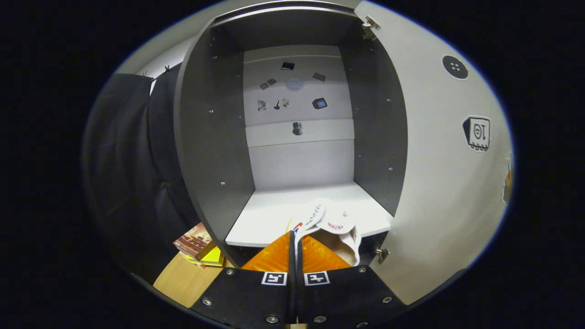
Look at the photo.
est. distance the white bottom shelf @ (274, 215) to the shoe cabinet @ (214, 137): 228 mm
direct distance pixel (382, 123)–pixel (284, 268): 327 mm
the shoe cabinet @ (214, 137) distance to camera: 252 mm
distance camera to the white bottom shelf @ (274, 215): 319 mm
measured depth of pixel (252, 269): 76 mm
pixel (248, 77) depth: 389 mm
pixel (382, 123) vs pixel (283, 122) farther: Pixel (283, 122)
